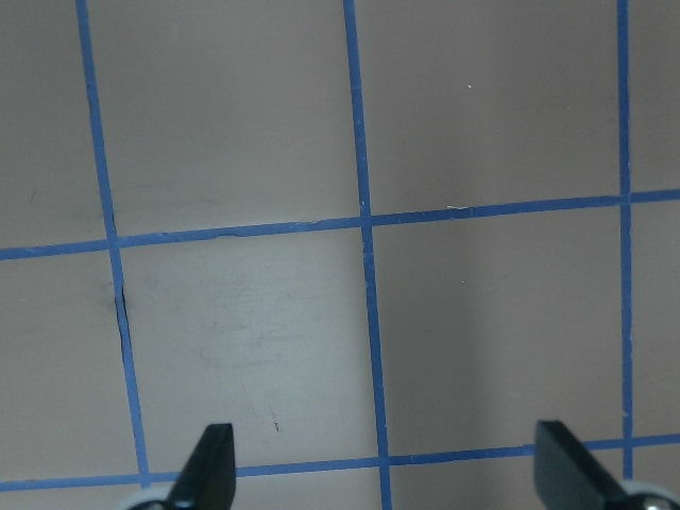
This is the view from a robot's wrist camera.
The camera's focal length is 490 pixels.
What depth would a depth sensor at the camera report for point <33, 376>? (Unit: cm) 48.2 centimeters
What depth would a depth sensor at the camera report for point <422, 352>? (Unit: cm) 47.4 centimeters
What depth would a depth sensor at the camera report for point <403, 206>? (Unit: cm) 45.8 centimeters
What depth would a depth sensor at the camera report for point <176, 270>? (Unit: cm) 46.8 centimeters
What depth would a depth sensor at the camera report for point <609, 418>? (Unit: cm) 47.9 centimeters
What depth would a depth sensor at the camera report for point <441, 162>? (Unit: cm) 45.2 centimeters
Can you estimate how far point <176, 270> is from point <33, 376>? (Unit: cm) 18.1 centimeters
